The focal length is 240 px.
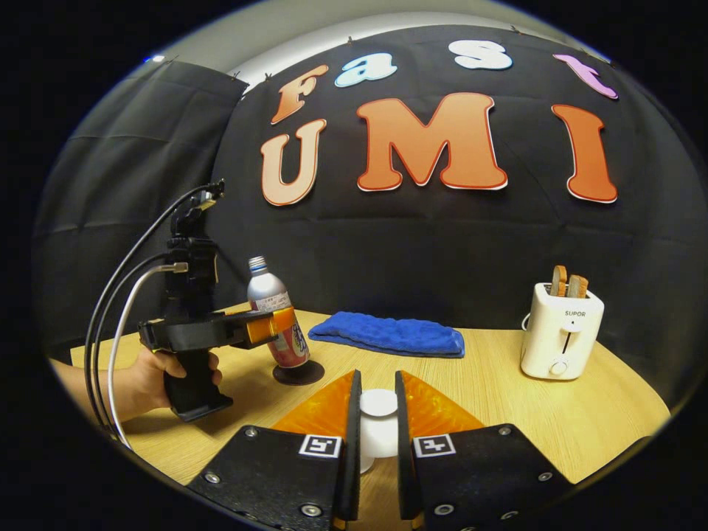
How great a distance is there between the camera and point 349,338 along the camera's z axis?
51.4 cm

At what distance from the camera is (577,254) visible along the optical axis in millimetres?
343

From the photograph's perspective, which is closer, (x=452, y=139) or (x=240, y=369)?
(x=240, y=369)

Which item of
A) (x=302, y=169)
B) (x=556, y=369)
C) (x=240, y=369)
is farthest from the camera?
(x=302, y=169)

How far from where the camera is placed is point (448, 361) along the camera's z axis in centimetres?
40.9

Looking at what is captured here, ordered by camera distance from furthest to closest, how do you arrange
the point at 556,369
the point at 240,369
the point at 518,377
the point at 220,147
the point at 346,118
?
the point at 220,147 → the point at 346,118 → the point at 240,369 → the point at 518,377 → the point at 556,369

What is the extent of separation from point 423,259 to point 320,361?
35.8cm

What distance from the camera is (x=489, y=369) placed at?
34.7 centimetres

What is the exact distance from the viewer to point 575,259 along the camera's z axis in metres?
0.349

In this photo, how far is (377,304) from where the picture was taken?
0.640m

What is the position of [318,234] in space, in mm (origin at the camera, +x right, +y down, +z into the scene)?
(-108, -106, 698)

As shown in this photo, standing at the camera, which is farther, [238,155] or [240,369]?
[238,155]

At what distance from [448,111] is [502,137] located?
16.2cm

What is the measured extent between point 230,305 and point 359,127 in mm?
957

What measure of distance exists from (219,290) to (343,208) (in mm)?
777

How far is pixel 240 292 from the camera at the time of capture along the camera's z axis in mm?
915

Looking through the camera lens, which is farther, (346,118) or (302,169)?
(302,169)

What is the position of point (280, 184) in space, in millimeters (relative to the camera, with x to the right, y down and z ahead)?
(-264, -326, 765)

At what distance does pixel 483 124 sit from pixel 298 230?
2.083 feet

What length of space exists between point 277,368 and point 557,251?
65.3 cm

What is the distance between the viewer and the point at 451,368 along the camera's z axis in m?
0.379

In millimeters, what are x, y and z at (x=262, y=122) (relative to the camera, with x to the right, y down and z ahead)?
(-433, -734, 832)

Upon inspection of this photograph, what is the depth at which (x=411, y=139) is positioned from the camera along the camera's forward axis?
51.5 cm
